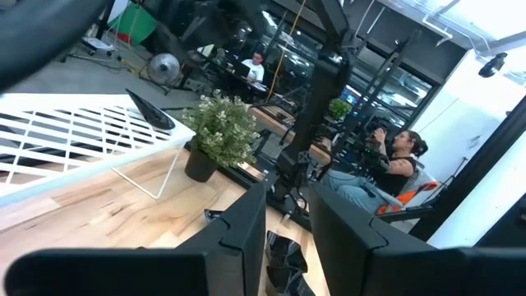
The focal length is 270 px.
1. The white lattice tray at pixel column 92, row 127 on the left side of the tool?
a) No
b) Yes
b) Yes
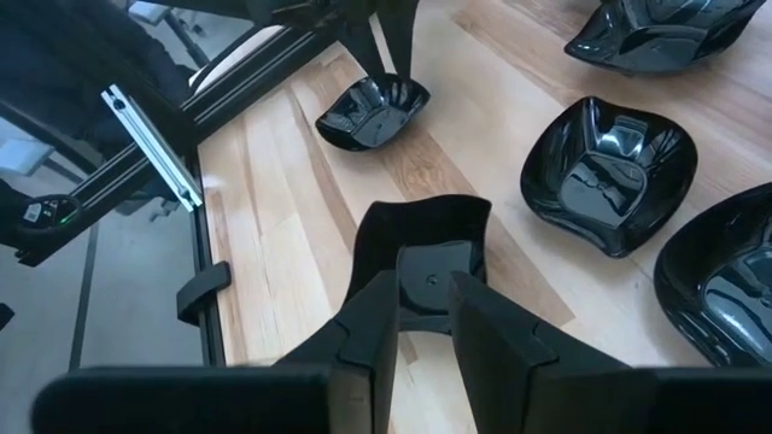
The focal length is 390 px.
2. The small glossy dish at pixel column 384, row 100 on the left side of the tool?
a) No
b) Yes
b) Yes
